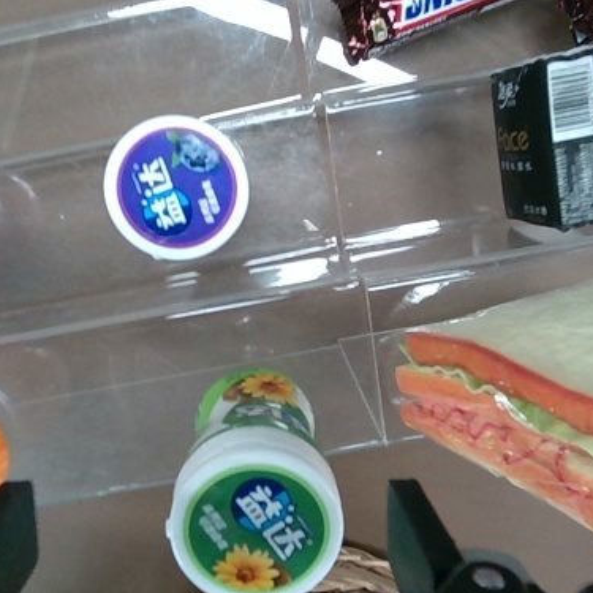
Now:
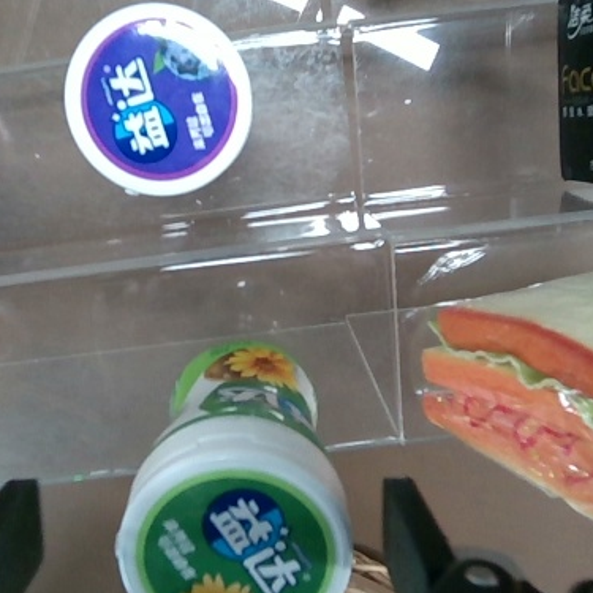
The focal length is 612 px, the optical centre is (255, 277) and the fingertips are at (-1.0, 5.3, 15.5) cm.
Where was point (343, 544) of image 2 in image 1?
[335, 517]
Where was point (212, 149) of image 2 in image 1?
[220, 222]
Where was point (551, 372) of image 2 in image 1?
[488, 379]
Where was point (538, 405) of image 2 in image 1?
[481, 406]
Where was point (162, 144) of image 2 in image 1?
[180, 221]
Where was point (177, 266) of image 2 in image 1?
[194, 311]
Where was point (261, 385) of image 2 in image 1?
[268, 402]
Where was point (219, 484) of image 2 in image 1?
[241, 476]
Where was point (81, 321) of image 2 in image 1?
[117, 360]
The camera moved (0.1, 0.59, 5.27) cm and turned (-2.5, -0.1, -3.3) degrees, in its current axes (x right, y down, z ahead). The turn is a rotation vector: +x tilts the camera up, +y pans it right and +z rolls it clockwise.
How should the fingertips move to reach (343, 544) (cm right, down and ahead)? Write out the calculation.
Match in image 1: (335, 517)
Lens distortion: small
With the camera's turn undone = (335, 517) rotated by (2.5, 0.1, 3.3) degrees = (322, 491)
Shift in y = 491 - 544 = -53 px
Pixels from centre = 491 - 277 = 214 px
Depth = (focal length × move down - pixels from centre × move ahead) / shift = (612 × 0.59 - 214 × 5.27) / (-53) = (361.08 - 1127.78) / (-53) = -766.7 / (-53) = 14.5 cm
Right of the camera = (x - centre x) × depth / focal length = (343 - 255) × 14.5 / 612 = 2.1 cm
Down from the camera = (y - centre y) × depth / focal length = (544 - 277) × 14.5 / 612 = 6.3 cm
Offset = (right, down, depth) - fingertips = (2.1, 6.3, 14.5) - (-1.0, 5.3, 15.5) = (3.1, 1.0, -1.0) cm
If I closed now, would that point be between the fingertips? maybe
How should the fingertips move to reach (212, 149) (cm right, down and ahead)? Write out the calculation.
Match in image 1: (220, 222)
Lens distortion: small
With the camera's turn undone = (220, 222) rotated by (2.5, 0.1, 3.3) degrees = (225, 193)
Shift in y = 193 - 149 = 44 px
Pixels from centre = 193 - 277 = -84 px
Depth = (focal length × move down - pixels from centre × move ahead) / shift = (612 × 0.59 - (-84) × 5.27) / 44 = (361.08 - (-442.68)) / 44 = 803.76 / 44 = 18.3 cm
Right of the camera = (x - centre x) × depth / focal length = (212 - 255) × 18.3 / 612 = -1.3 cm
Down from the camera = (y - centre y) × depth / focal length = (149 - 277) × 18.3 / 612 = -3.8 cm
Offset = (right, down, depth) - fingertips = (-1.3, -3.8, 18.3) - (-1.0, 5.3, 15.5) = (-0.3, -9.1, 2.8) cm
If I closed now, would that point be between the fingertips? no
